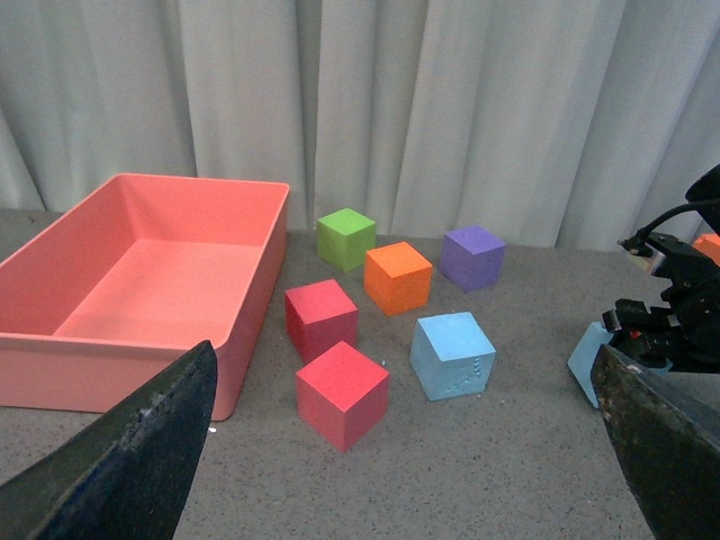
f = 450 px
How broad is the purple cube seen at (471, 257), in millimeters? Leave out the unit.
79
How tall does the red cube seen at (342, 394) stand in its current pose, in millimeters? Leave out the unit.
59
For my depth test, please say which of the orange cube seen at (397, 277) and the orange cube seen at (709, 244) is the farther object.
orange cube seen at (709, 244)
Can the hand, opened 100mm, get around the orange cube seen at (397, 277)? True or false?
True
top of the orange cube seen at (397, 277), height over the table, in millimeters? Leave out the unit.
62
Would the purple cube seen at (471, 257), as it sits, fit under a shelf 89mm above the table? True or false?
True
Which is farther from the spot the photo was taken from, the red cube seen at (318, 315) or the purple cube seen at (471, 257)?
purple cube
